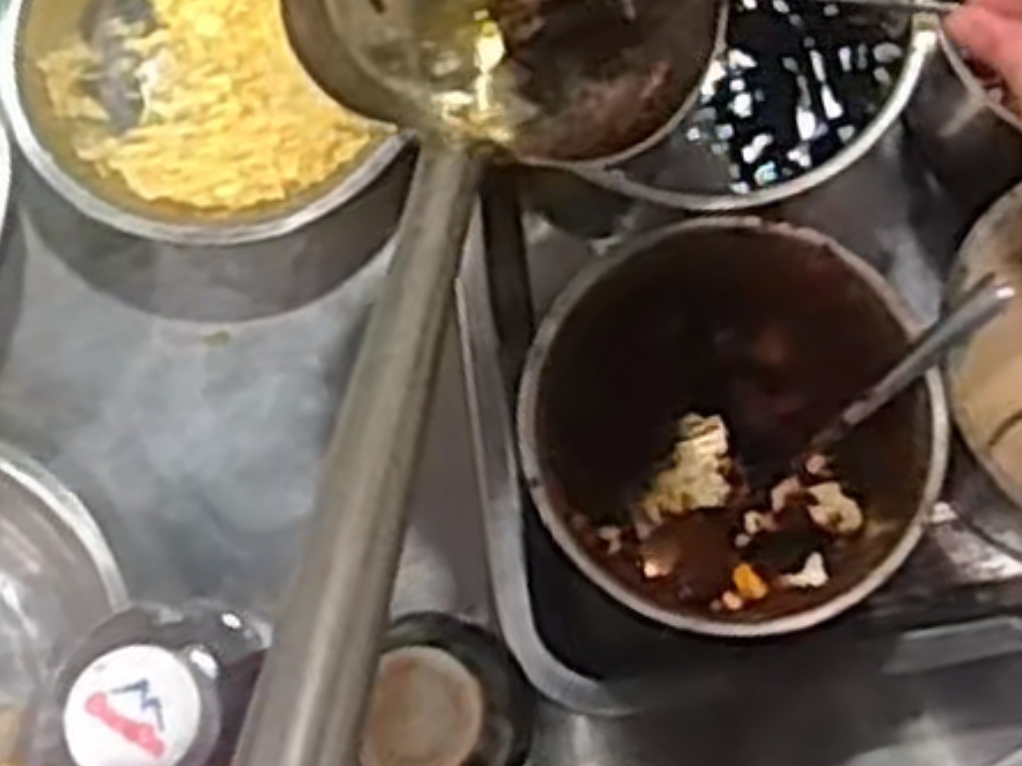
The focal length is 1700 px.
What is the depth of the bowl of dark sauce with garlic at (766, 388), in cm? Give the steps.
Endpoints: (517, 429), (952, 429)
Actual size ≈ 15.6 cm
Size in the image = 952 - 517 = 435 px
Depth = focal length × actual size / size in the image = 1700 × 15.6 / 435 = 61.0 cm
